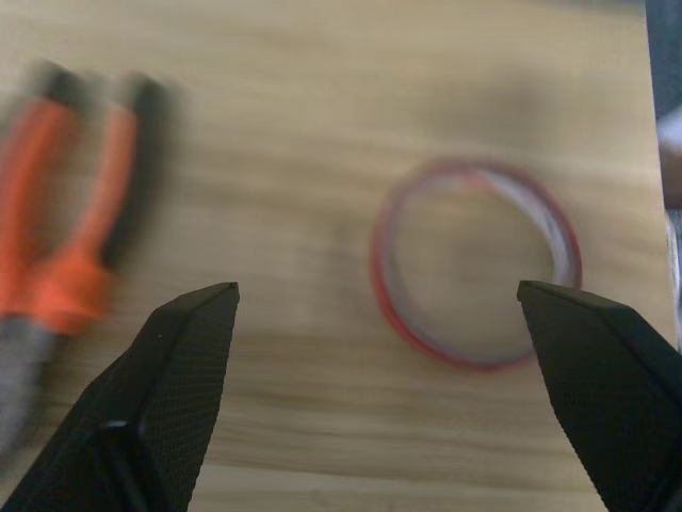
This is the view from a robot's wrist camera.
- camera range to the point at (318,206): 17.0cm
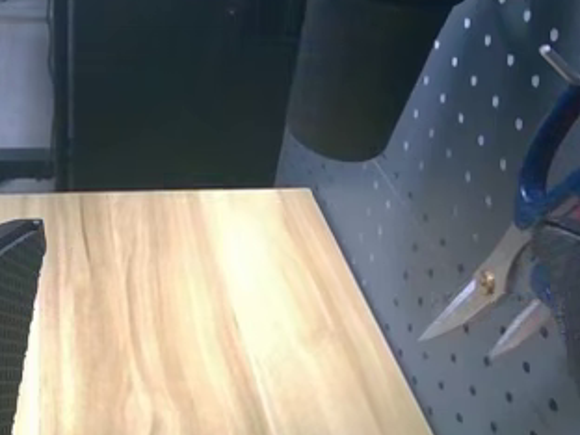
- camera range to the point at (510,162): 36.1cm
